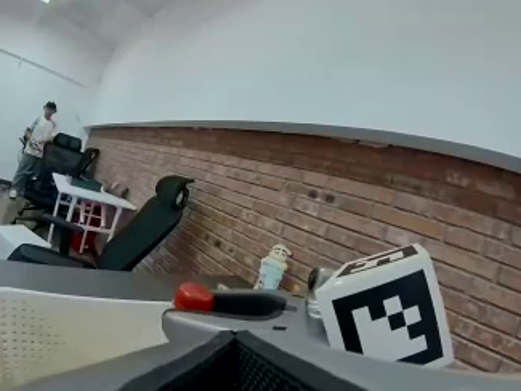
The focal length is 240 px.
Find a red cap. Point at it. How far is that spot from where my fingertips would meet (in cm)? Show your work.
Where the fingertips would meet: at (245, 323), depth: about 11.0 cm
Red cap: at (194, 297), depth: about 19.6 cm
Forward = object depth - fingertip depth = 19.6 - 11.0 = 8.6 cm
Right of the fingertips: about -3.6 cm
Down from the fingertips: about 1.8 cm
Distance = sqrt(forward^2 + right^2 + down^2) = sqrt(8.6^2 + (-3.6)^2 + 1.8^2) = 9.5 cm
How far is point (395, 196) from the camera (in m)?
0.708
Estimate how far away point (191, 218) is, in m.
1.393
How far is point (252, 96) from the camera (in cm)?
106.1
